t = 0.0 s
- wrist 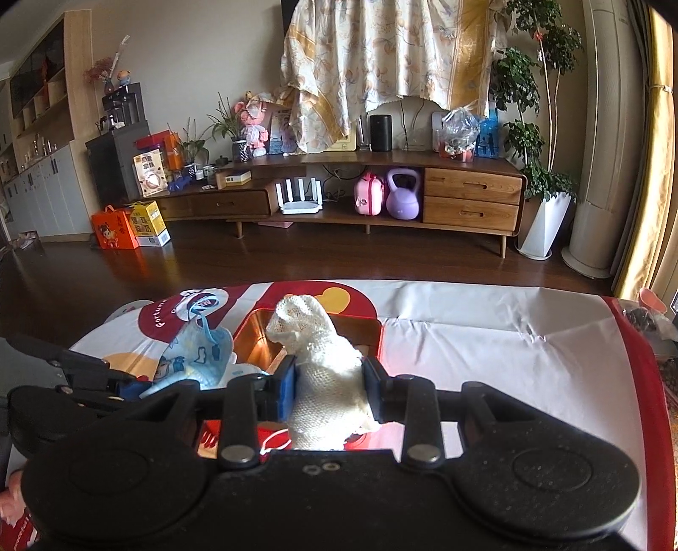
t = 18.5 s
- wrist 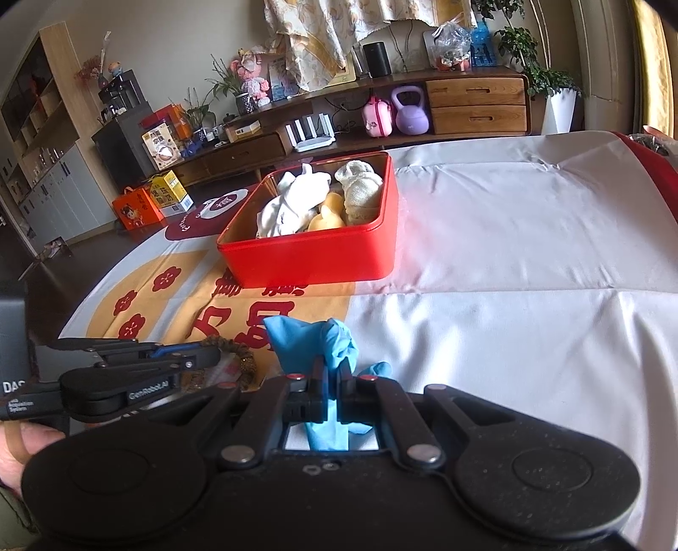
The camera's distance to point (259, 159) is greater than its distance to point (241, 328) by 1.5 m.
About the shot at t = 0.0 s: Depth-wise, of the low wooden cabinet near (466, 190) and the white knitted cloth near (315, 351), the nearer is the white knitted cloth.
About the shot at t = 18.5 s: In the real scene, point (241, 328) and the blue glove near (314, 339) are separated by 0.2 m, point to point.
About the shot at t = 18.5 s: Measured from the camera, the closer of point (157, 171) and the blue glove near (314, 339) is the blue glove near (314, 339).
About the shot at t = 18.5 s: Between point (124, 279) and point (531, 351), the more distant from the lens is point (124, 279).
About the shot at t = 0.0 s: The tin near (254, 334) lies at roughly 0.4 m from the camera.
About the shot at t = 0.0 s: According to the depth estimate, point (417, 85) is 1.3 m from the camera.
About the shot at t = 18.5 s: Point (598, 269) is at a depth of 0.2 m.
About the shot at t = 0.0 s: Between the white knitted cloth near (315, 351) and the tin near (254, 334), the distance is 0.3 m.
